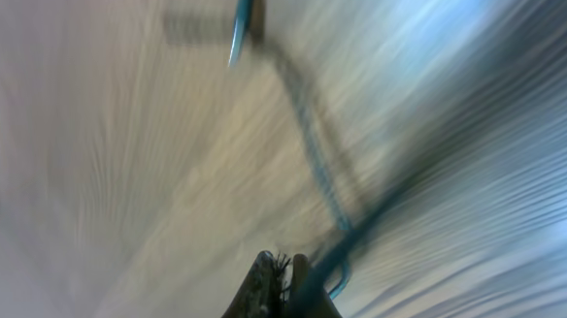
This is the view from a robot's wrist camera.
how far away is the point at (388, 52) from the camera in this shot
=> The camera is 155 mm from the point at (388, 52).
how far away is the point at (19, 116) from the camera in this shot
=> The camera is 474 mm from the point at (19, 116).
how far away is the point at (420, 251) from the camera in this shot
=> The camera is 189 mm from the point at (420, 251).
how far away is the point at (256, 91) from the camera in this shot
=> The camera is 210 mm from the point at (256, 91).
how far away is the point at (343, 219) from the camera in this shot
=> The camera is 212 mm from the point at (343, 219).
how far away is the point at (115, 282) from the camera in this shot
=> The camera is 529 mm from the point at (115, 282).
